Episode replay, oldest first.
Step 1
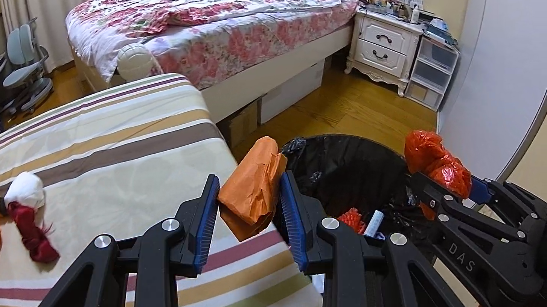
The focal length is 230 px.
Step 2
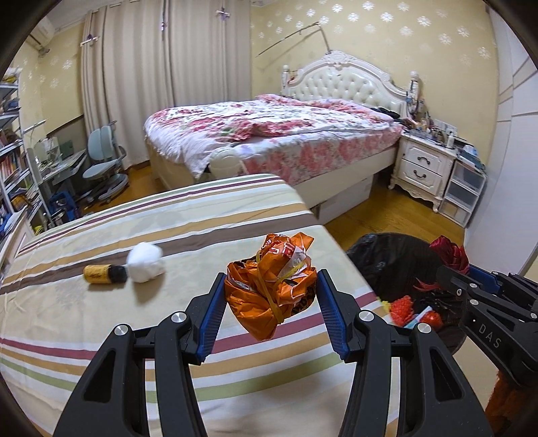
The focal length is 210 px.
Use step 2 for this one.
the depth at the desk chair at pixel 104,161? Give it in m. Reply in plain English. Estimated at 1.683 metres.
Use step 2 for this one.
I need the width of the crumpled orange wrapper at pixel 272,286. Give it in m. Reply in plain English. Somewhere near 0.049 metres.
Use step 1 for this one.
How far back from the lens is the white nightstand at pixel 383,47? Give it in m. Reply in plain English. Close to 1.420 metres.
